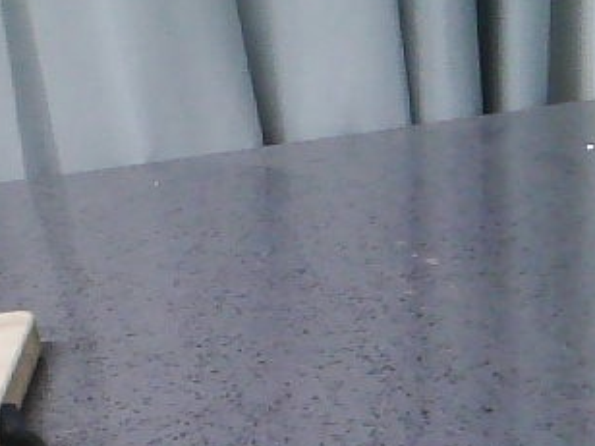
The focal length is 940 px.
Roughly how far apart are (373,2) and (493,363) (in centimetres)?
39.8

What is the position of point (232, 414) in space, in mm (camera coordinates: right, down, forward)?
(-23, 69, 336)

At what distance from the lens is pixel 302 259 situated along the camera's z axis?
48.2 centimetres

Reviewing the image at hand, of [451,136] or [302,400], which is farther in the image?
[451,136]

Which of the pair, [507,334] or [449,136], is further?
[449,136]

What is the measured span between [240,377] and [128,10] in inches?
15.63

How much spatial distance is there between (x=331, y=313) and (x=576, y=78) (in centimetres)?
40.4

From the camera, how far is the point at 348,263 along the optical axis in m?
0.469

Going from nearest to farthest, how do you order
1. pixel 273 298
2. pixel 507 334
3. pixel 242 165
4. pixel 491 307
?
pixel 507 334, pixel 491 307, pixel 273 298, pixel 242 165

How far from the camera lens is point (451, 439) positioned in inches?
12.14

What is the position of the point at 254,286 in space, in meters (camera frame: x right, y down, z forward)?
(-0.021, 0.031, 0.454)

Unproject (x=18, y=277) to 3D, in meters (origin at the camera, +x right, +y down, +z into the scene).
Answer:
(-0.152, 0.029, 0.503)

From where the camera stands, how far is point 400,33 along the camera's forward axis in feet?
2.346

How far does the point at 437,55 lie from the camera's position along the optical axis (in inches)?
28.09

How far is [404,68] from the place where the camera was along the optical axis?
2.356 ft

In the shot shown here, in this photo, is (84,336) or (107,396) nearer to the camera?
(107,396)

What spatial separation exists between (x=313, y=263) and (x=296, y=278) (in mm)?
19

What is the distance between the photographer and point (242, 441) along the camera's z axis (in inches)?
12.51

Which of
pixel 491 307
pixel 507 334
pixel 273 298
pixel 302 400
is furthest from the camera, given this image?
pixel 273 298

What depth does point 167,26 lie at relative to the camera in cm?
69.1

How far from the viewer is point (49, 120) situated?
2.423ft

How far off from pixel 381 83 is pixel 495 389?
0.410 meters

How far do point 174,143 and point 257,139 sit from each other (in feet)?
0.208
